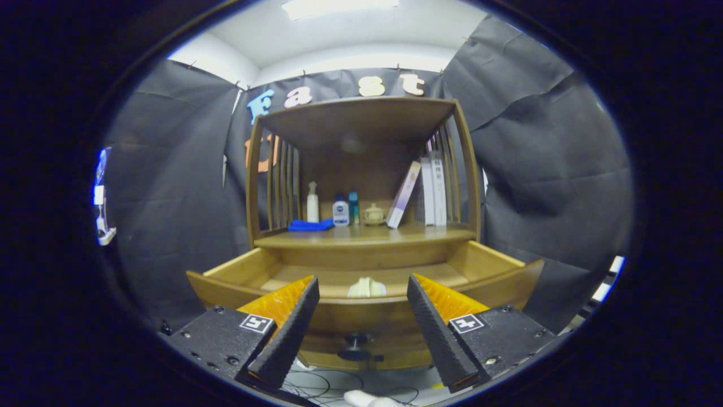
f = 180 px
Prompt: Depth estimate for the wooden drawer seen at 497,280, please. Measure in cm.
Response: 16.5cm

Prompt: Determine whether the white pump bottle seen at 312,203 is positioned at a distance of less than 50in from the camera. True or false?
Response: true

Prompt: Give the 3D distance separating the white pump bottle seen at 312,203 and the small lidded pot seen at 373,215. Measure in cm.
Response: 24.1cm

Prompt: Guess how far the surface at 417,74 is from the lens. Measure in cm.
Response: 100.4cm

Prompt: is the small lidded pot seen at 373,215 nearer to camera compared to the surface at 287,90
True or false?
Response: true

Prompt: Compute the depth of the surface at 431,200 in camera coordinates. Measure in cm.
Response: 54.2cm

